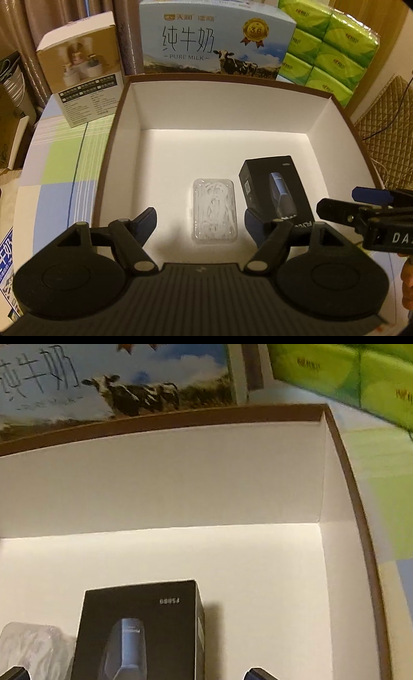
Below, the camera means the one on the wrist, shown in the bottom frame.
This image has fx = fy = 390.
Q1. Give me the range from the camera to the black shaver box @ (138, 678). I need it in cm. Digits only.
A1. 21.3

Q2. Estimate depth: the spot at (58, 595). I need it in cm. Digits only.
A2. 31.9

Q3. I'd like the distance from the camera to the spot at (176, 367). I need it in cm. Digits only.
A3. 33.8

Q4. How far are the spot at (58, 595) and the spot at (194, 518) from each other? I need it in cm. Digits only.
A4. 13.5

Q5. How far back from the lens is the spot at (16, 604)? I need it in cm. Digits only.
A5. 31.8

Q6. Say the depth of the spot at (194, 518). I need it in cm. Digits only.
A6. 33.8

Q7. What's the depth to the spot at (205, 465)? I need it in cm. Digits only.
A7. 29.5

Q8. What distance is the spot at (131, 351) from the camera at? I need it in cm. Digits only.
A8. 32.9

